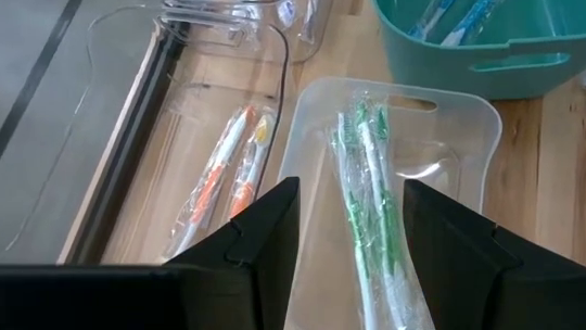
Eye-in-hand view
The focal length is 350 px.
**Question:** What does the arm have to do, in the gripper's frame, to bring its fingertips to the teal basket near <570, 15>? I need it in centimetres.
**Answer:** right by 21.1; up by 5.4; forward by 23.2

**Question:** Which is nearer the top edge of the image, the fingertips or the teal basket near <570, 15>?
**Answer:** the teal basket near <570, 15>

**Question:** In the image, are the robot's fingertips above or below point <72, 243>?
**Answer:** above

